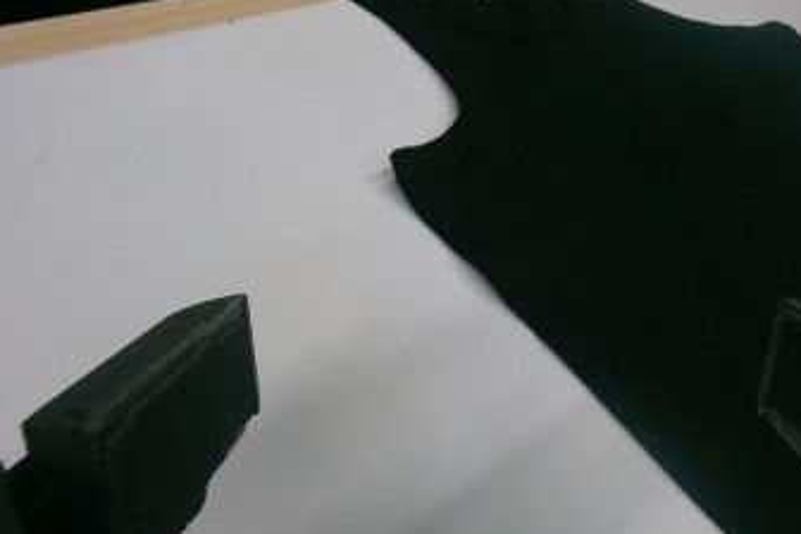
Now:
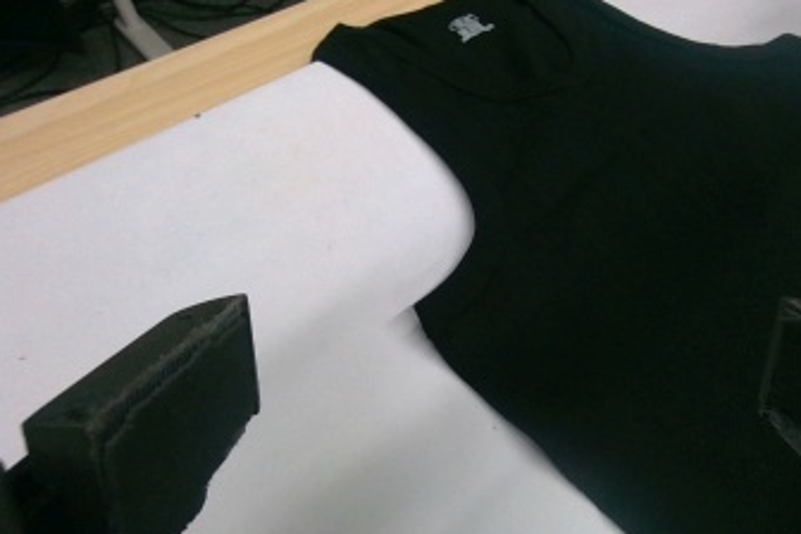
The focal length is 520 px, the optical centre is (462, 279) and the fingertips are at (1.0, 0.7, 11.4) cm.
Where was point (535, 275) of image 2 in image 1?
[507, 156]
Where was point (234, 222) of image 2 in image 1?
[248, 94]
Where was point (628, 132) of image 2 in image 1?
[612, 72]
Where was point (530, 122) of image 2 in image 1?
[523, 54]
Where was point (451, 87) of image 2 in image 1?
[457, 24]
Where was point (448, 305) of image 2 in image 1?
[425, 165]
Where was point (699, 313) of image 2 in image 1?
[658, 202]
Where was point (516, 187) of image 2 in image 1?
[501, 94]
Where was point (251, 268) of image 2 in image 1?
[256, 126]
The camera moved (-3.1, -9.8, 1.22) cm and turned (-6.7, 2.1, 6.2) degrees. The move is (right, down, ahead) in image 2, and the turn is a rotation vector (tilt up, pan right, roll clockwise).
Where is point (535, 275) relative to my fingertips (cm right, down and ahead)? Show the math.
In image 1: (507, 156)
Lens distortion: small
Corrected for the turn = (507, 156) rotated by (6.7, -2.1, -6.2) degrees = (472, 87)
Parallax in y = 87 - 275 = -188 px
Pixels from centre = 87 - 279 = -192 px
Depth = (focal length · move down - pixels from centre · move ahead) / parallax = (520 · (-9.8) - (-192) · 1.22) / (-188) = (-5096 - (-234.24)) / (-188) = -4861.76 / (-188) = 25.9 cm
Right of the camera = (x - centre x) · depth / focal length = (535 - 462) · 25.9 / 520 = 3.6 cm
Down from the camera = (y - centre y) · depth / focal length = (275 - 279) · 25.9 / 520 = -0.2 cm
From the fingertips = (right, down, depth) - fingertips = (3.6, -0.2, 25.9) - (1.0, 0.7, 11.4) = (2.6, -0.9, 14.5) cm
Between the fingers? no
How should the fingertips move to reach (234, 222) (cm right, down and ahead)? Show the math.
In image 1: (248, 94)
Lens distortion: small
Corrected for the turn = (248, 94) rotated by (6.7, -2.1, -6.2) degrees = (191, 46)
Parallax in y = 46 - 222 = -176 px
Pixels from centre = 46 - 279 = -233 px
Depth = (focal length · move down - pixels from centre · move ahead) / parallax = (520 · (-9.8) - (-233) · 1.22) / (-176) = (-5096 - (-284.26)) / (-176) = -4811.74 / (-176) = 27.3 cm
Right of the camera = (x - centre x) · depth / focal length = (234 - 462) · 27.3 / 520 = -12.0 cm
Down from the camera = (y - centre y) · depth / focal length = (222 - 279) · 27.3 / 520 = -3.0 cm
From the fingertips = (right, down, depth) - fingertips = (-12.0, -3.0, 27.3) - (1.0, 0.7, 11.4) = (-13.0, -3.7, 15.9) cm
Between the fingers? no
